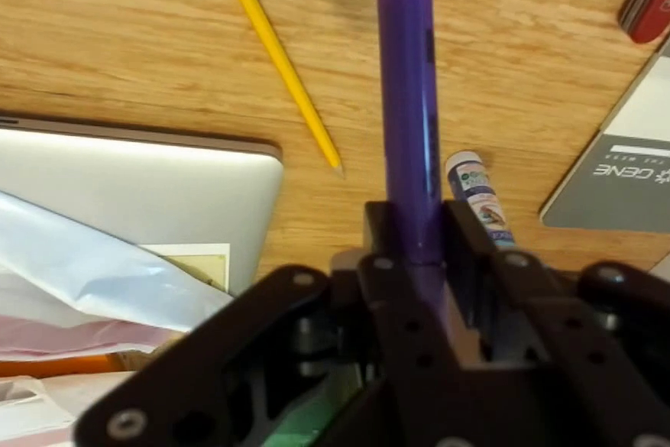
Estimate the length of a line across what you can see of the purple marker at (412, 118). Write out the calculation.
True span ≈ 1.6 cm
Endpoints: (383, 120), (436, 118)
Span in the image = sqrt((436 - 383)^2 + (120 - 118)^2) = 53 px
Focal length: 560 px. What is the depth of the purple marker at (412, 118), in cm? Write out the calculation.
Depth = focal length * true span / span in the image = 560 * 1.6 / 53 = 16.9 cm
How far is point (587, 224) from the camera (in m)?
0.390
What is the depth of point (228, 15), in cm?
25.9
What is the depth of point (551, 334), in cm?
9.4
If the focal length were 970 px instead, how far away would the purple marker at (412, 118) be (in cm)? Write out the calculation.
Depth = focal length * true span / span in the image = 970 * 1.6 / 53 = 29.3 cm
